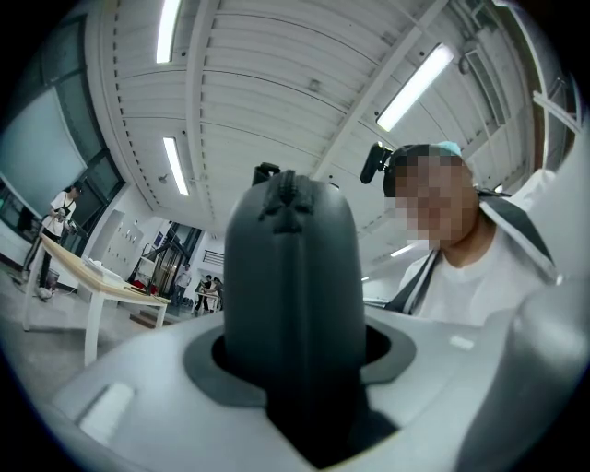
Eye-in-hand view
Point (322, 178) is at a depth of 83.2 in.
